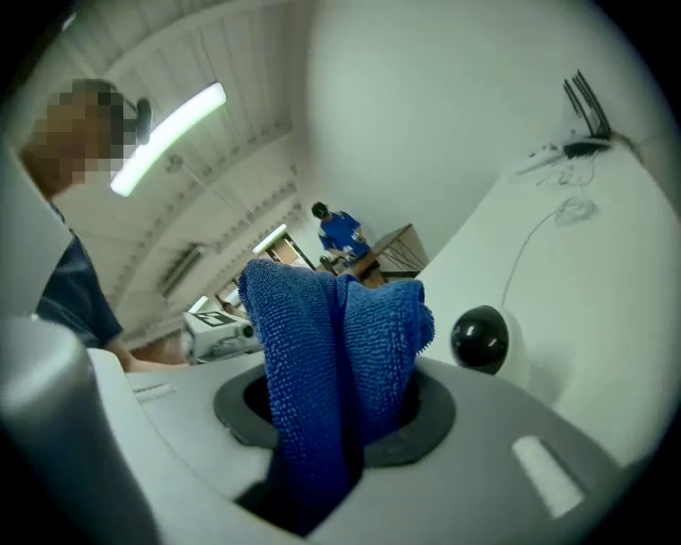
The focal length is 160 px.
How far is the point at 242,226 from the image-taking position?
10.481 feet

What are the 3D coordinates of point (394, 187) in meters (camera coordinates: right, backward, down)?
(0.481, -1.269, -0.693)

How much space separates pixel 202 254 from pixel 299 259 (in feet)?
8.083

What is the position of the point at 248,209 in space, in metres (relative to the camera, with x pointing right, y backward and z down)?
(-1.854, -2.955, -1.209)

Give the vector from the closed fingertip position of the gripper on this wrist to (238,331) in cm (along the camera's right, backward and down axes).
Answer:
(-12.5, -7.8, 3.1)

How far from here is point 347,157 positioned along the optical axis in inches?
56.43

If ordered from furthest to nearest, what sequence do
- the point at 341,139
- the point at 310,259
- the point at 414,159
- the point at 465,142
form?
the point at 310,259 > the point at 341,139 > the point at 414,159 > the point at 465,142

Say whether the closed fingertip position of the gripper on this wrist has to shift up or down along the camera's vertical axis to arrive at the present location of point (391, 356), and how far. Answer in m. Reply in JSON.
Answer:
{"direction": "up", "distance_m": 0.020}

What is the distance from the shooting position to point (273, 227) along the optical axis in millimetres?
4091

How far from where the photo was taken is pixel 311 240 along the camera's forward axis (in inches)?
174.12

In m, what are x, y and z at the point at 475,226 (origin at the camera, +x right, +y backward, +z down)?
(0.448, -0.427, -0.137)

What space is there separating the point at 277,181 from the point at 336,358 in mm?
3530

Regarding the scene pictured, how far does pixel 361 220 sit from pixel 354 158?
36.03 inches

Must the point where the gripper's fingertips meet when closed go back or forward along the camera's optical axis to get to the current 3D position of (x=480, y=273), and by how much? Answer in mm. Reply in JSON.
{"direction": "forward", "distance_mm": 166}

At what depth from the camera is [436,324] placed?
268 mm

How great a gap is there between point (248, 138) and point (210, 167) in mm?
608

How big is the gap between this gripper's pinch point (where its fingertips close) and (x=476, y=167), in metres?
1.098

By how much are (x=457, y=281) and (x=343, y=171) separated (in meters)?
1.779

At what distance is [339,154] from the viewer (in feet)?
4.892

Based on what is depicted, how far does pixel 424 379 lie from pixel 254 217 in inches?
151.37

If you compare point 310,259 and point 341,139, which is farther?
point 310,259

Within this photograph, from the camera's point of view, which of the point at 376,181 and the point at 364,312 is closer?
the point at 364,312

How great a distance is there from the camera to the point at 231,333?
17.7 cm

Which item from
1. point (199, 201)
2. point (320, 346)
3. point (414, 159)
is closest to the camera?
point (320, 346)

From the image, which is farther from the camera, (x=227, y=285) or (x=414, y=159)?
(x=227, y=285)

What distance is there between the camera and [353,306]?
71 millimetres

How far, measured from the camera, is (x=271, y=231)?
406.6 cm
